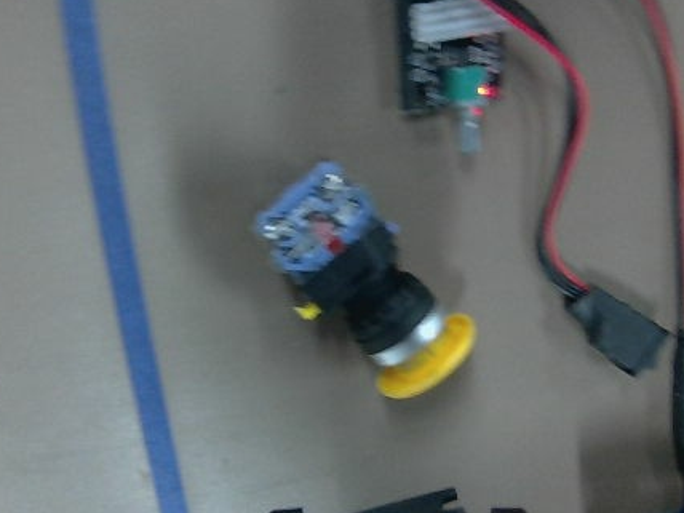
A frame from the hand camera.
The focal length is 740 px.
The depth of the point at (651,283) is 0.277 m.
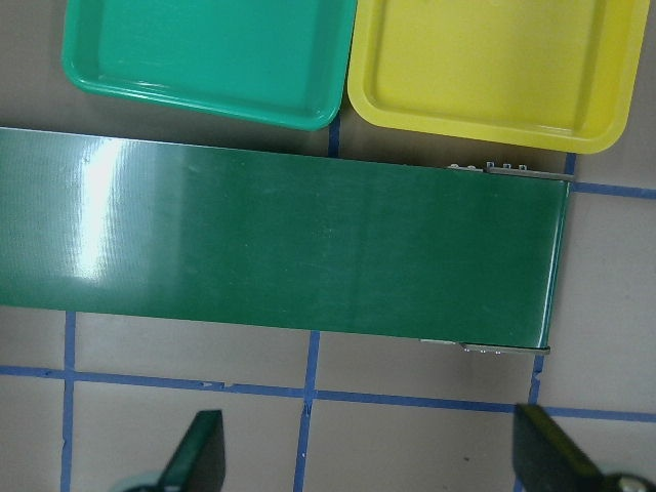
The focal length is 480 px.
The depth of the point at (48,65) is 0.447 m.
